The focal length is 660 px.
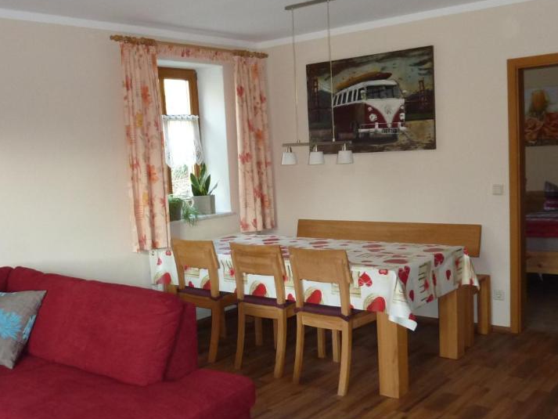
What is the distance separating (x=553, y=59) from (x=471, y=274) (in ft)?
5.26

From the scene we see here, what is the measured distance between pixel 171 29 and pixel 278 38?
110 cm

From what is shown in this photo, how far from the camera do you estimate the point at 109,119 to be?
4859 mm

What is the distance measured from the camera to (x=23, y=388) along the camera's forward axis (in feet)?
9.93

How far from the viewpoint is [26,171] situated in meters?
4.36

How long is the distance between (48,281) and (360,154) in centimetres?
289

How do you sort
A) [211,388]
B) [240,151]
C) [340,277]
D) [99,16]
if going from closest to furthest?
1. [211,388]
2. [340,277]
3. [99,16]
4. [240,151]

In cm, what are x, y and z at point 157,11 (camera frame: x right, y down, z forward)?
(-84, -137, 457)

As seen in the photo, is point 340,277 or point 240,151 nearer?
point 340,277

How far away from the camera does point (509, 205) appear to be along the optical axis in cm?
489

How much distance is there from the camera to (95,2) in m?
4.22

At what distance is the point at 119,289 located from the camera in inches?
135

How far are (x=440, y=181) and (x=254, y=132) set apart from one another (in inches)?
67.2

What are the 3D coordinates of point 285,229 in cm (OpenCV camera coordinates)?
(6, 19, 622)

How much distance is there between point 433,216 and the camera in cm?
527

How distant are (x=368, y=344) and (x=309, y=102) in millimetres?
2206

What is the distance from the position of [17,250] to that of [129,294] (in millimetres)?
1393

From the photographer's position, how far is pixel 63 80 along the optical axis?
4.56 metres

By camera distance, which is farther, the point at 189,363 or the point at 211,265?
the point at 211,265

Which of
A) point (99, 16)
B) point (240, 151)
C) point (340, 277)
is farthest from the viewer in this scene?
point (240, 151)

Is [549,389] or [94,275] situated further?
[94,275]

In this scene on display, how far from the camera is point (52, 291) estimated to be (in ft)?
12.0

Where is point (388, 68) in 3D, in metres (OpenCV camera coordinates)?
(0.88, -1.13, 5.34)
